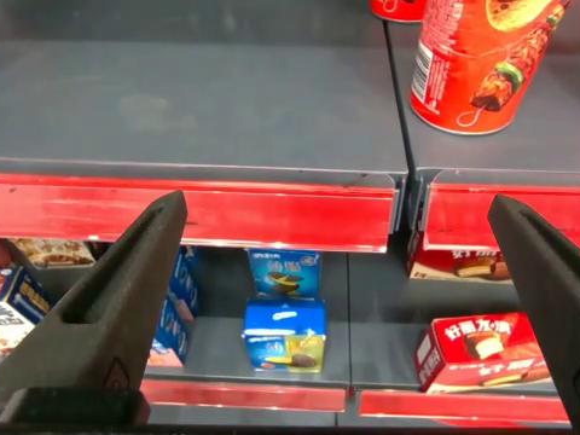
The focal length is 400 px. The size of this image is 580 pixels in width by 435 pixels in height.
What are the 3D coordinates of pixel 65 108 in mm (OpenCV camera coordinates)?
(-148, -72, 268)

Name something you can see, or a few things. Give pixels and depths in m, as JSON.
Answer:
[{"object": "red rail", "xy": [242, 206], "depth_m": 0.225}, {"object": "red chips can", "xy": [471, 65], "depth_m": 0.202}]

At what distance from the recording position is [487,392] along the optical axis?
0.515 meters

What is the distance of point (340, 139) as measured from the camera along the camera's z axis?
0.236 metres

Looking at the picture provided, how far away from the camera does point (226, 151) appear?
0.234 m

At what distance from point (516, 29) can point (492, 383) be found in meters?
0.461

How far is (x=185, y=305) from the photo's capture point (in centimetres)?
54.9

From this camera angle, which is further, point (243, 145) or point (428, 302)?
point (428, 302)

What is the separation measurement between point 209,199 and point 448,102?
0.484 feet

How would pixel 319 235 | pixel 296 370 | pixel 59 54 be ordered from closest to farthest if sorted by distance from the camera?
pixel 319 235 → pixel 59 54 → pixel 296 370

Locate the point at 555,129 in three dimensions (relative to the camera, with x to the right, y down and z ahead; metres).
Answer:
(0.162, -0.054, 0.231)

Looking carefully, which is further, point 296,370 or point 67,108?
point 296,370

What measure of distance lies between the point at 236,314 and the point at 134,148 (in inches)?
15.96

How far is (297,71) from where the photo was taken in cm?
28.3

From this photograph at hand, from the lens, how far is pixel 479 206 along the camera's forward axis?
8.37 inches

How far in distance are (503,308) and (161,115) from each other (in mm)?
565

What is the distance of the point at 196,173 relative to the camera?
22.8 cm

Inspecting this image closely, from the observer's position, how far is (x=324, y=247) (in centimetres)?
23.3
